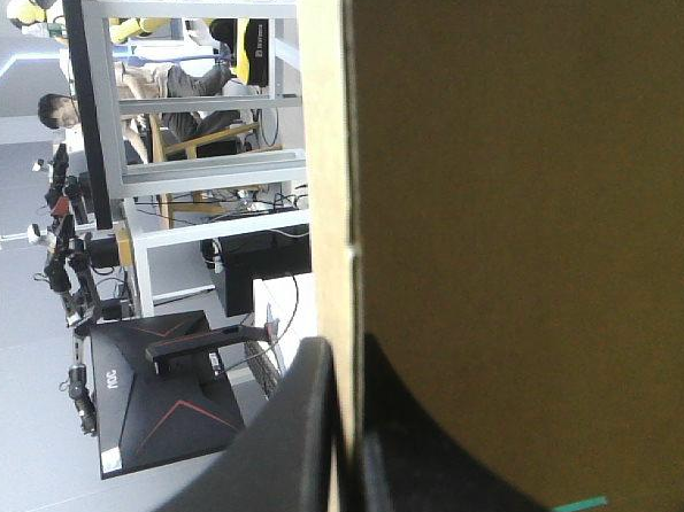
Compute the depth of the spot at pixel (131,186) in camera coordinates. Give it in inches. 69.9 inches
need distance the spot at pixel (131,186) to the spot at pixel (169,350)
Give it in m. 0.540 metres
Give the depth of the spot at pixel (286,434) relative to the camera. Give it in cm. 8.0 centimetres
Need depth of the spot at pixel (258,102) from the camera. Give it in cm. 278.5 centimetres
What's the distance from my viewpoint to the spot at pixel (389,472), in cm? 7.1 centimetres
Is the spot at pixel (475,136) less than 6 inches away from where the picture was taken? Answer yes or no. Yes
